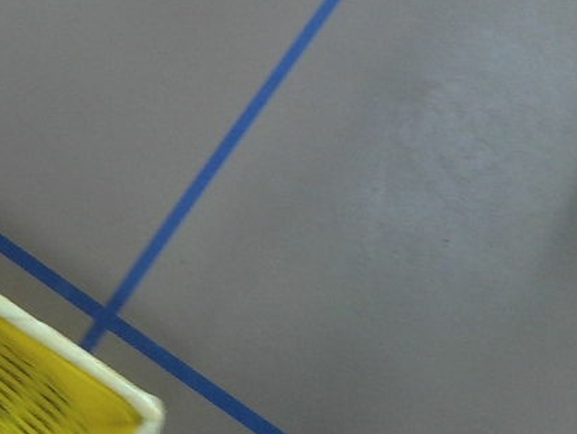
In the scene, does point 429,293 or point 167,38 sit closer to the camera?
point 429,293

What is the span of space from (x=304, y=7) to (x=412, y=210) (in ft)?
0.558

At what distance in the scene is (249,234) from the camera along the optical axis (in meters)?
0.420

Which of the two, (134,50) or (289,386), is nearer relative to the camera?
(289,386)

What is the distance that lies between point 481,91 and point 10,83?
334mm

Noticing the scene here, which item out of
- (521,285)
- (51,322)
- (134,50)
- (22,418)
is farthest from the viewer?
(134,50)

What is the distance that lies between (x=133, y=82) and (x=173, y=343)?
0.186 metres

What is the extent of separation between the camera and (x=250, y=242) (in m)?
0.419

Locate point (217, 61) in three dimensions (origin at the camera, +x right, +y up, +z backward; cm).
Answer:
(-5.1, 11.2, -45.3)

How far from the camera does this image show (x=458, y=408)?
39.9 centimetres

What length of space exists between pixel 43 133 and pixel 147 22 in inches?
4.38

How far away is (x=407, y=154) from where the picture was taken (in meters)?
0.442

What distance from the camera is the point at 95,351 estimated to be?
1.288 feet

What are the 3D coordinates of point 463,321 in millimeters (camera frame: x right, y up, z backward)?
(109, -66, -413)

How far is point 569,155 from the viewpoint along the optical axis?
1.473 ft

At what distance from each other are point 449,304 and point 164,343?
18.2 centimetres

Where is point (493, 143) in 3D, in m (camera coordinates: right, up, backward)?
(0.140, 0.051, -0.448)

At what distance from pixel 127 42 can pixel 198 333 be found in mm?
216

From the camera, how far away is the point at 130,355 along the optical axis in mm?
393

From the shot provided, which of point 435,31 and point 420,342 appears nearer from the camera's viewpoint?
point 420,342

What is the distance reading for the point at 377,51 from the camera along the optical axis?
46.2cm

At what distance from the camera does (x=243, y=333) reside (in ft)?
1.320

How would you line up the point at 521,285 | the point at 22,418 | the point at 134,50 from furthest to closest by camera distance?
the point at 134,50
the point at 521,285
the point at 22,418
